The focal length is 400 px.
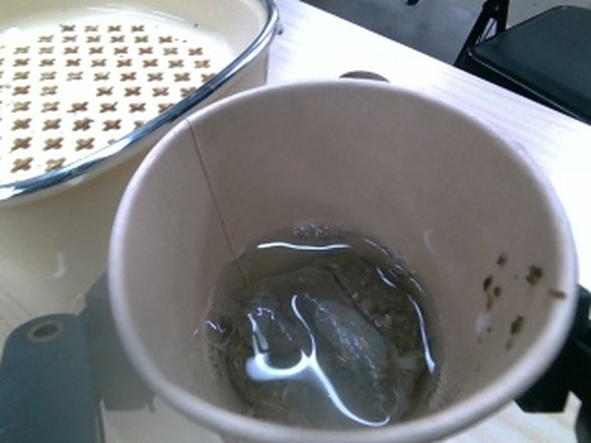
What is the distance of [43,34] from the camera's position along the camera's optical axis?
0.603 feet

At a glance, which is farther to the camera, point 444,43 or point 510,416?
point 444,43

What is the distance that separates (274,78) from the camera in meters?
0.349

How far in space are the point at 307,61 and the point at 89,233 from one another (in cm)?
30.2

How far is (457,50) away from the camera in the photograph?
1.677m

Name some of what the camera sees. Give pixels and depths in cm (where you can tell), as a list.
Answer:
- wet tea bag [333,347]
- paper cup [346,257]: 15.1 cm

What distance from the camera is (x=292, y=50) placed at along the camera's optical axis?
0.378 meters

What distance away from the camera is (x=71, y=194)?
98 mm

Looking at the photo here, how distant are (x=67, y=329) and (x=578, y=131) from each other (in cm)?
37.2

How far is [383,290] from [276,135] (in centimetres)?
7.1

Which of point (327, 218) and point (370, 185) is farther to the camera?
point (327, 218)

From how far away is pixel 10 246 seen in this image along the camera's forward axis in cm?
11.1

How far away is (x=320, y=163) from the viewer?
0.118 metres

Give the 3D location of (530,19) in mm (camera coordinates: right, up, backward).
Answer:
(533, 459, -924)

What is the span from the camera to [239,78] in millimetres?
127

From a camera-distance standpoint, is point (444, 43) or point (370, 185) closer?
point (370, 185)

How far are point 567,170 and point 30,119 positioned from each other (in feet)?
1.073

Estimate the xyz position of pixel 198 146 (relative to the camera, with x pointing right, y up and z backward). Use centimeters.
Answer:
(-2.2, 1.7, -9.0)
